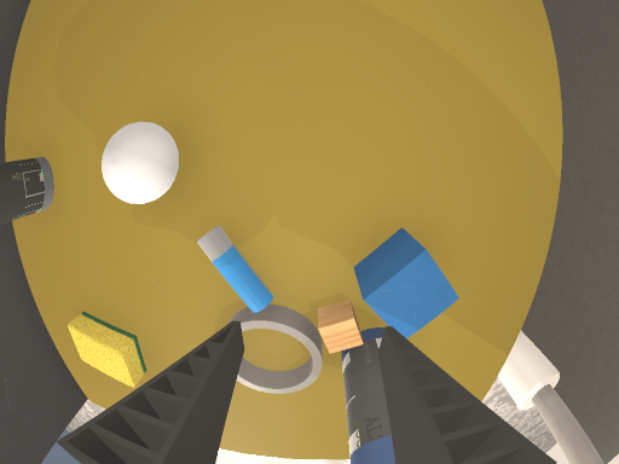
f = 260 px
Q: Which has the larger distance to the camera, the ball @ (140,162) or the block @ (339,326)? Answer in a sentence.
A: Looking at the ball @ (140,162) and the block @ (339,326), the one further back is the block.
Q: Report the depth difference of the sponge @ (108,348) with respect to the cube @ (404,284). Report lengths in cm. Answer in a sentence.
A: From the viewpoint, the sponge @ (108,348) is farther than the cube @ (404,284) by approximately 5.2 cm.
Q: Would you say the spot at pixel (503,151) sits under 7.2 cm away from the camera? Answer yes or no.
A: no
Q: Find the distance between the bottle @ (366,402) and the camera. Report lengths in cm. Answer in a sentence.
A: From the viewpoint of this photo, the bottle @ (366,402) is 13.9 cm away.
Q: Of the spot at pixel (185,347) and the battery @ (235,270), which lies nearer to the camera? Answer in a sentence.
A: In the comparison between the spot at pixel (185,347) and the battery @ (235,270), the closer to the camera is the battery @ (235,270).
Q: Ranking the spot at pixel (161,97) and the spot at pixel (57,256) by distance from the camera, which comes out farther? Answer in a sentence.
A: Comparing the spot at pixel (57,256) and the spot at pixel (161,97), the more distant object is the spot at pixel (57,256).
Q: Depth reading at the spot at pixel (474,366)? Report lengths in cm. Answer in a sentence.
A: The distance between the lens and the spot at pixel (474,366) is 22.7 cm.
